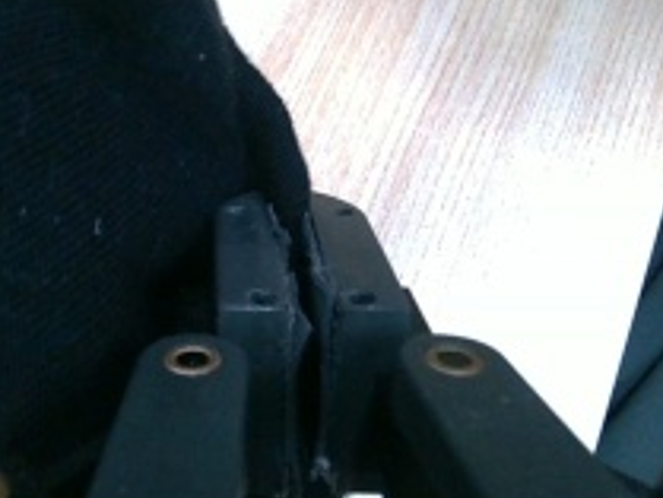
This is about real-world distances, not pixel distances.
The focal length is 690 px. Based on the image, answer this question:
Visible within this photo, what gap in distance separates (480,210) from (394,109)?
25 mm

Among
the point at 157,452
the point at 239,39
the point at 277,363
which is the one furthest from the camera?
the point at 239,39

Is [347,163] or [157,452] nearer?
[157,452]

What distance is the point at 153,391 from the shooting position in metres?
0.07

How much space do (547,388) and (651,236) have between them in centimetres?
3.9

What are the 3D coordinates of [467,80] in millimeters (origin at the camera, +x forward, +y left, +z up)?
(140, -26, 33)

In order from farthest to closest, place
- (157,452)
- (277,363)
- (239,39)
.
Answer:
(239,39)
(277,363)
(157,452)

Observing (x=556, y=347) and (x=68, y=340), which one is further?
(x=556, y=347)

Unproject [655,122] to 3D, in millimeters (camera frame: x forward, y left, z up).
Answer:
(152, -65, 26)

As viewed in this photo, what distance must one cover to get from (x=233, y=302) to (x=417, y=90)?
0.07 meters

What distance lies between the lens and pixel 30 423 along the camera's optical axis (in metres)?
0.08

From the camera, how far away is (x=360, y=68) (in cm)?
13.4

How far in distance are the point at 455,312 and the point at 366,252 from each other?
0.154 feet

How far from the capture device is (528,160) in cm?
14.1

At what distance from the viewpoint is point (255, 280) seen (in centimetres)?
8.2

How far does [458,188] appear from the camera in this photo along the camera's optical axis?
0.444 ft

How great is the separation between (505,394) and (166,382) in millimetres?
32

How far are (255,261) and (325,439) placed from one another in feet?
0.07

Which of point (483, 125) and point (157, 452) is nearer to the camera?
point (157, 452)

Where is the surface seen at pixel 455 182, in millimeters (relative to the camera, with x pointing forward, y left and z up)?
(135, -23, 13)

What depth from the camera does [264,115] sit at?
9.7 centimetres

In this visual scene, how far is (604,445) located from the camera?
8.10 inches

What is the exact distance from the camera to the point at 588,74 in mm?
150
